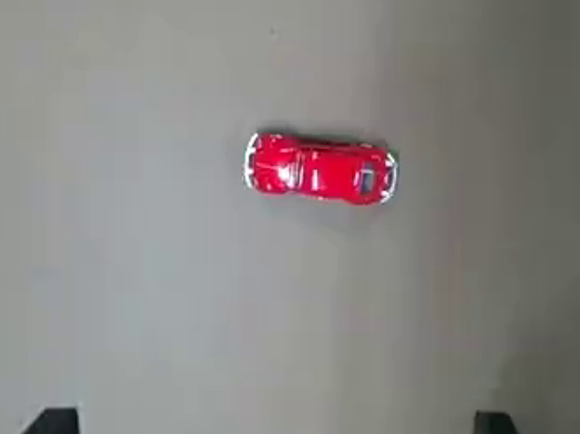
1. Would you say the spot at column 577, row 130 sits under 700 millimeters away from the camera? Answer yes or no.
Yes.
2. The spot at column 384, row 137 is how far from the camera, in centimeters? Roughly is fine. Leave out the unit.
53
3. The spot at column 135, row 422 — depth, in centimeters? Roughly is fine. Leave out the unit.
59
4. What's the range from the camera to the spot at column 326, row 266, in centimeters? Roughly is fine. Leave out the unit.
55
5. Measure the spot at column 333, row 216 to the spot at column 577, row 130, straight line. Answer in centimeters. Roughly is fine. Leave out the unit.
20
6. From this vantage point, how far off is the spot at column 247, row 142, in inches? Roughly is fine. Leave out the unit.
21
